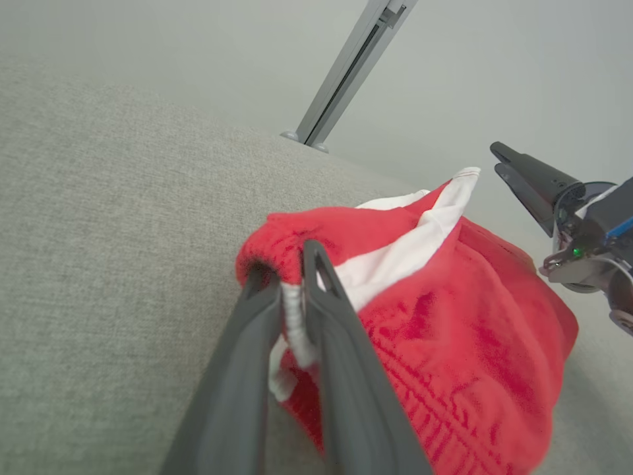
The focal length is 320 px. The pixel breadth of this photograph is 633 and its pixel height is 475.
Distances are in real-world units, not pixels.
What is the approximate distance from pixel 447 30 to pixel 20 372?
0.650m

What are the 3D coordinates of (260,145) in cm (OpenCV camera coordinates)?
(-4.3, -7.2, 25.1)

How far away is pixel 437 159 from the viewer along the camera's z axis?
710mm

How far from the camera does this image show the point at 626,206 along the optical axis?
188 millimetres

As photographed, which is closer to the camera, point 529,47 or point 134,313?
point 134,313

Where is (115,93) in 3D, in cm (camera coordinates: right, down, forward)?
(-13.2, -9.5, 20.2)

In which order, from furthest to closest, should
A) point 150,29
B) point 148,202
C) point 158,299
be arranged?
point 150,29 → point 148,202 → point 158,299

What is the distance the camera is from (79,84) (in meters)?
0.190

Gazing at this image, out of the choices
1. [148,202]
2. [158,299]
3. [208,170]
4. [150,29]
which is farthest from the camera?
[150,29]

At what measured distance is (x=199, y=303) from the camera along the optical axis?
135mm

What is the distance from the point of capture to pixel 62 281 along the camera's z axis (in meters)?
0.112

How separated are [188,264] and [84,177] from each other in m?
0.066

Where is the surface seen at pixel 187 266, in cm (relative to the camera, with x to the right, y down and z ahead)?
(-5.8, 1.3, 14.3)

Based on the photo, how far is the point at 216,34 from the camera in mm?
464

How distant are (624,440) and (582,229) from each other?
17.8 cm

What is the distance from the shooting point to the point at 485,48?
553 millimetres

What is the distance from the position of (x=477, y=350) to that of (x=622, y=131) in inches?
34.25

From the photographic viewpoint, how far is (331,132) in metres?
0.628

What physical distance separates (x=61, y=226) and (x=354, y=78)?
53.5cm

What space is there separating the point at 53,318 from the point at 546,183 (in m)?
0.313

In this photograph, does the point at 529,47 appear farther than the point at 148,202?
Yes

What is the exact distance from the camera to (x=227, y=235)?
16.8 cm
